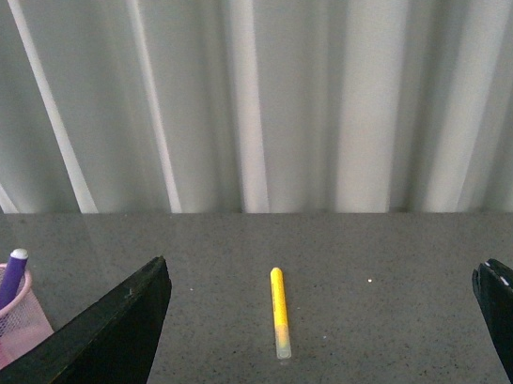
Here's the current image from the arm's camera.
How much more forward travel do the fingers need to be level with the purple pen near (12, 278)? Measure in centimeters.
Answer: 19.1
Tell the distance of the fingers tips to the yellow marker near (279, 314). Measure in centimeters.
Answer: 36.8
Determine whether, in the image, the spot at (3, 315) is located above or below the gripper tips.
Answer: below
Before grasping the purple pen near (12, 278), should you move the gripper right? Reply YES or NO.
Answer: NO
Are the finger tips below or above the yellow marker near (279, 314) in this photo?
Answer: above
